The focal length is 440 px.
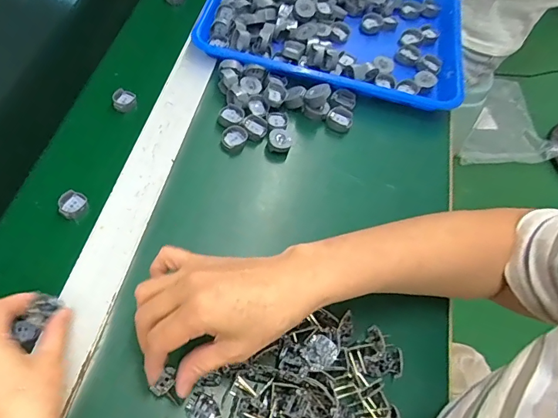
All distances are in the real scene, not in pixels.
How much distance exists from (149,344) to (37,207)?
1.267 feet

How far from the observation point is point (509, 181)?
159.8 cm

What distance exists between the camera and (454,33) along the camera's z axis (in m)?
0.643

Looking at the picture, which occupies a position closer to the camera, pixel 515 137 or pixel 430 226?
pixel 430 226

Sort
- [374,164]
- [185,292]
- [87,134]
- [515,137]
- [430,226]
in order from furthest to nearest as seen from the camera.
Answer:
[515,137] > [87,134] > [374,164] > [430,226] > [185,292]

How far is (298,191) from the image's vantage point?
48.9 cm

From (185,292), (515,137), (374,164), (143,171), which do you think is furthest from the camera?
(515,137)

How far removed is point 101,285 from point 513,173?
1513 millimetres

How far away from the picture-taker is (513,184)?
1.603 meters

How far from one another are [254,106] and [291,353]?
0.946 ft

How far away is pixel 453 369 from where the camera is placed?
542 mm

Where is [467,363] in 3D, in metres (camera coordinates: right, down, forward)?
(0.206, 0.176, 0.549)

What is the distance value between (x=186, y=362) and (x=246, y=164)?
0.239m

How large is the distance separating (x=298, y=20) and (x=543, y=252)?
0.387m

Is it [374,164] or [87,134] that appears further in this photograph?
[87,134]

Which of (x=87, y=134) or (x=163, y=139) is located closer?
(x=163, y=139)

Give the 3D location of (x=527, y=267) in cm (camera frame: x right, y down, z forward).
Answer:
(18.5, 4.5, 38.1)

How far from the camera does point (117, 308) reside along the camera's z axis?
1.202 feet

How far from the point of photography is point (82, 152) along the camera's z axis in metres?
0.601

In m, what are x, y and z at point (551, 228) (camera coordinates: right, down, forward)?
(0.196, 0.015, 0.372)

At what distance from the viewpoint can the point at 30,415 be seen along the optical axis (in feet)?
0.791

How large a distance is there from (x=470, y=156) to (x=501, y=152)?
10.4cm

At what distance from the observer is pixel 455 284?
0.397 metres
